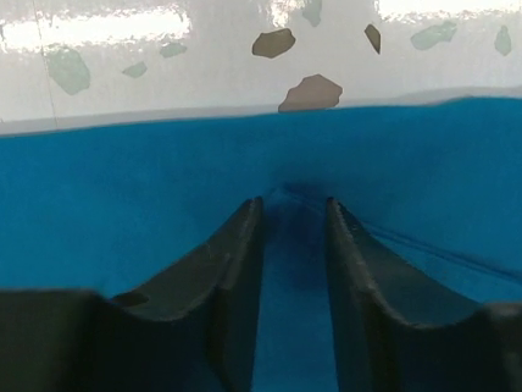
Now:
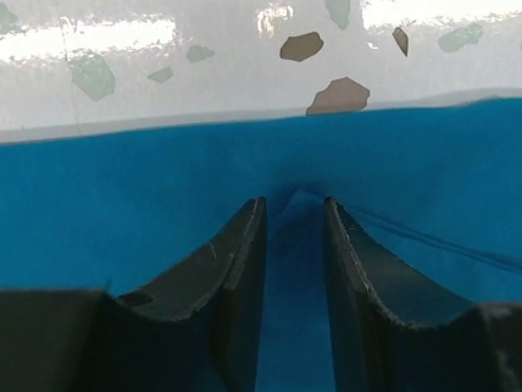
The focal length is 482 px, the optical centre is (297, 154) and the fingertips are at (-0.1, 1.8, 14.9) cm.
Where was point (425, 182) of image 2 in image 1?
[397, 181]
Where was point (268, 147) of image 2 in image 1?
[241, 143]
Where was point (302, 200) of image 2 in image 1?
[282, 199]
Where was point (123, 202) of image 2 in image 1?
[100, 197]
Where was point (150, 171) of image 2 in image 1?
[125, 166]
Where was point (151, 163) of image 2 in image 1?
[126, 158]
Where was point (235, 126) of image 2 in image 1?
[208, 122]
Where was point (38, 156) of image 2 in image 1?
[16, 150]
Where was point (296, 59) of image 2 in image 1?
[269, 55]
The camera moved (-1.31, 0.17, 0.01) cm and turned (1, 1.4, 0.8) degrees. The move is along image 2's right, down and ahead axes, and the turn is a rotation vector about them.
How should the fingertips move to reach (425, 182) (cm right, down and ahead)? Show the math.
Match in image 1: (397, 181)
Lens distortion: small
Without the rotation = (397, 181) rotated by (-1, -1.4, -0.8) degrees = (385, 188)
Shift in x = 385 - 425 = -40 px
Pixels from centre = 385 - 297 = 88 px
Depth = (focal length * move right - pixels from centre * move ahead) / shift = (482 * (-1.31) - 88 * 0.01) / (-40) = (-631.42 - 0.88) / (-40) = -632.3 / (-40) = 15.8 cm
Right of the camera = (x - centre x) * depth / focal length = (425 - 297) * 15.8 / 482 = 4.2 cm
Down from the camera = (y - centre y) * depth / focal length = (182 - 154) * 15.8 / 482 = 0.9 cm
Offset = (right, down, depth) - fingertips = (4.2, 0.9, 15.8) - (-0.1, 1.8, 14.9) = (4.3, -0.9, 0.9) cm
If I closed now, would that point be between the fingertips? maybe
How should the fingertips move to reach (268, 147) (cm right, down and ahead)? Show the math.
Match in image 1: (241, 143)
Lens distortion: small
Without the rotation = (241, 143) rotated by (-1, -1.4, -0.8) degrees = (229, 152)
Shift in x = 229 - 268 = -39 px
Pixels from centre = 229 - 297 = -68 px
Depth = (focal length * move right - pixels from centre * move ahead) / shift = (482 * (-1.31) - (-68) * 0.01) / (-39) = (-631.42 - (-0.68)) / (-39) = -630.74 / (-39) = 16.2 cm
Right of the camera = (x - centre x) * depth / focal length = (268 - 297) * 16.2 / 482 = -1.0 cm
Down from the camera = (y - centre y) * depth / focal length = (147 - 154) * 16.2 / 482 = -0.2 cm
Offset = (right, down, depth) - fingertips = (-1.0, -0.2, 16.2) - (-0.1, 1.8, 14.9) = (-0.9, -2.0, 1.3) cm
If I closed now, would that point be between the fingertips? no
